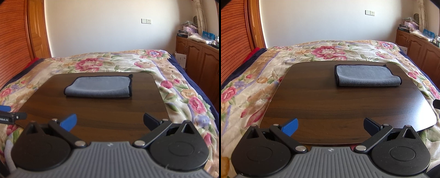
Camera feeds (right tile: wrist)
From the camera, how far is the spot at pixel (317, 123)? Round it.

11 inches

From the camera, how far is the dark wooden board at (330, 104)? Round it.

13 inches

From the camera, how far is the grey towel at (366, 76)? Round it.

16 inches

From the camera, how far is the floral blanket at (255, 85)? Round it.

17 inches

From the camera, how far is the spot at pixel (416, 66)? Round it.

23 inches

